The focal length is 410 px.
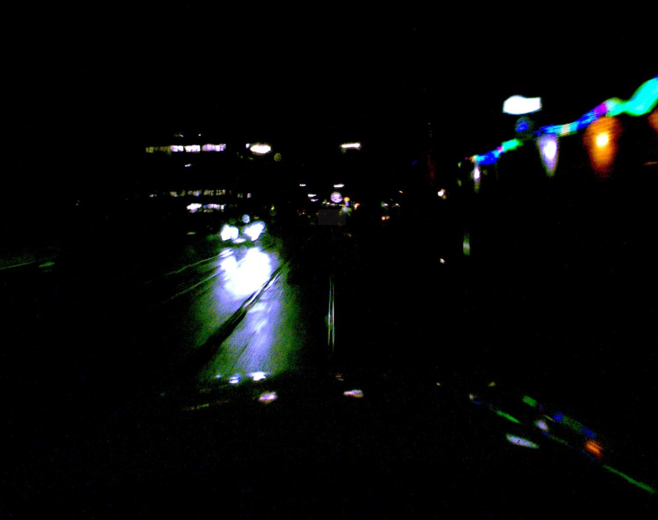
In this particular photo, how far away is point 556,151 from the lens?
61.6 ft

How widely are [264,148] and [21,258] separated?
28535 mm

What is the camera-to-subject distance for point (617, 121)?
14720 mm

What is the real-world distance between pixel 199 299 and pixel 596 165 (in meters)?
16.1

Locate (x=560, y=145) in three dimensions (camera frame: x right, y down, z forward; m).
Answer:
(10.49, -5.17, 18.42)

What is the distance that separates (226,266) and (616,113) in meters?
14.9

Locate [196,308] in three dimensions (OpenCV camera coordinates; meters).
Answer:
(-2.21, 0.76, 6.90)

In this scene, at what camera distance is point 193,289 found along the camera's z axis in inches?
339

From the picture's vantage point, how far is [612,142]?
15.1 meters

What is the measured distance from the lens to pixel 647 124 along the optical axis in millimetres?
13647

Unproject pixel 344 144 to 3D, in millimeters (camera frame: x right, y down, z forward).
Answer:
(1289, -10581, 37435)

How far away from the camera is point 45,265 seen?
12.2 metres

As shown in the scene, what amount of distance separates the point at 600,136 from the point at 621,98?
1708mm

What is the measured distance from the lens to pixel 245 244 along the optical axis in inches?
838

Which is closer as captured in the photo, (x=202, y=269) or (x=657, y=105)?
(x=202, y=269)

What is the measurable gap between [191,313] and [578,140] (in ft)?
58.1

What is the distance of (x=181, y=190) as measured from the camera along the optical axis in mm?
42097

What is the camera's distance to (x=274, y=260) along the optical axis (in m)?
13.4

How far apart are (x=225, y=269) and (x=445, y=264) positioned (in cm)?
628
